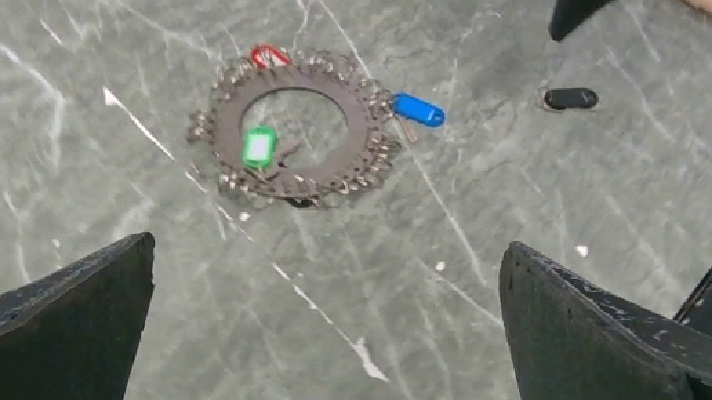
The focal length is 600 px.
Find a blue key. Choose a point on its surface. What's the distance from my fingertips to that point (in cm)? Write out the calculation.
Where the fingertips would meet: at (324, 250), depth ≈ 14.9 cm
Blue key: at (417, 109), depth ≈ 49.4 cm
Ahead = object depth - fingertip depth = 49.4 - 14.9 = 34.5 cm
Right of the fingertips ≈ 6.3 cm
Down from the fingertips ≈ -7.6 cm
Straight-line distance = √(ahead² + right² + down²) = √(34.5² + 6.3² + (-7.6)²) = 35.9 cm
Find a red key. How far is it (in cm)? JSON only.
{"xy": [268, 55], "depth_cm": 52.1}
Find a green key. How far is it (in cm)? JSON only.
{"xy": [258, 146], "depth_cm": 45.6}
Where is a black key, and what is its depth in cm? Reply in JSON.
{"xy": [570, 100], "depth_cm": 51.3}
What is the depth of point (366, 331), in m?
0.383
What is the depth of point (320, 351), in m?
0.373
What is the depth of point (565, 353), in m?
0.103
